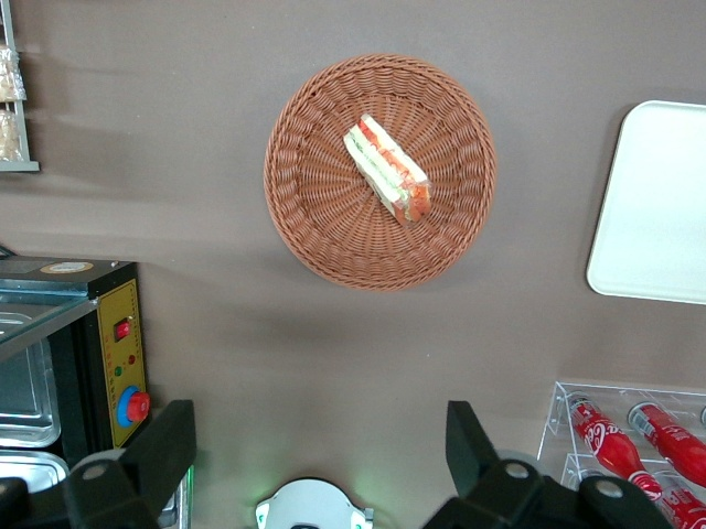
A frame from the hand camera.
**is the spot at (313, 252) further away than 300 millimeters from cam
Write 1 for yes and 0 for no.**
1

**The spot at (380, 377) vs the spot at (558, 19): is the first one nearer the camera? Write 1 for yes and 0 for no.**
0

**Tell me how far into the scene the spot at (285, 313) sits, measured from the camera. Use millimetres. Number only.**
650

**Give the depth of the spot at (394, 92) relative to the camera. Use millimetres. Number only.**
549

